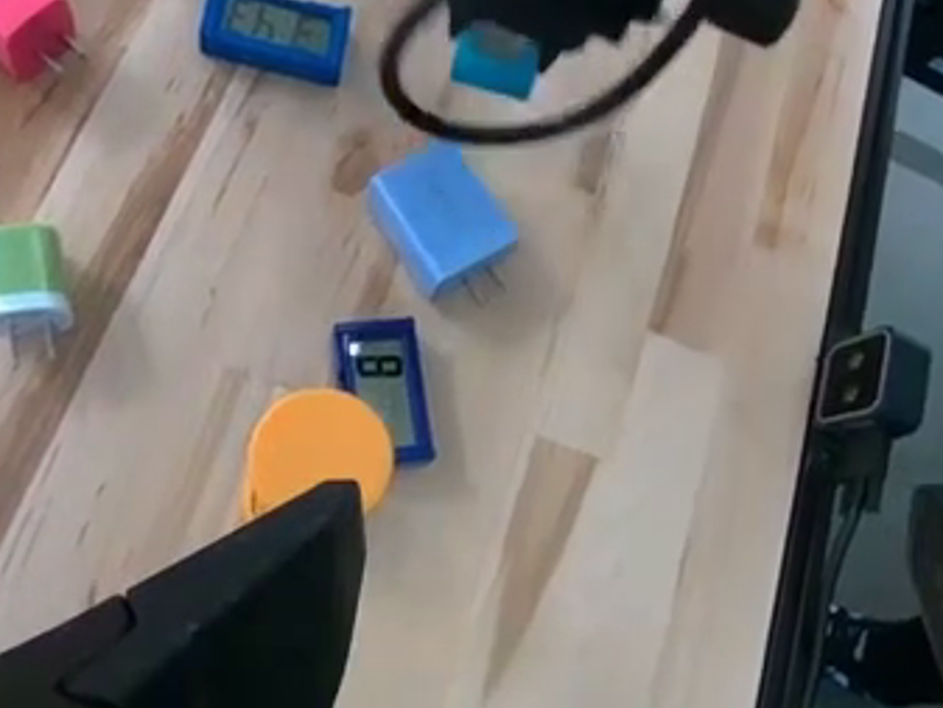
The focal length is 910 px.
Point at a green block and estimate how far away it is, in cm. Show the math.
Pixel: (23, 278)
Endpoints: (18, 226), (26, 329)
Apparent size = sqrt((26 - 18)^2 + (329 - 226)^2) = 103 px
Real size ≈ 3.8 cm
Depth = focal length * real size / apparent size = 910 * 3.8 / 103 = 33.6 cm
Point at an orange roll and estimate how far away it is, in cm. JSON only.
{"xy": [320, 449], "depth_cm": 27.9}
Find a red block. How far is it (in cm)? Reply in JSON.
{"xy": [1, 9], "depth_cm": 34.8}
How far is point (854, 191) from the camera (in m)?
0.507
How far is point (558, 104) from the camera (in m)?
0.458
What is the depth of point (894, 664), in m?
1.248
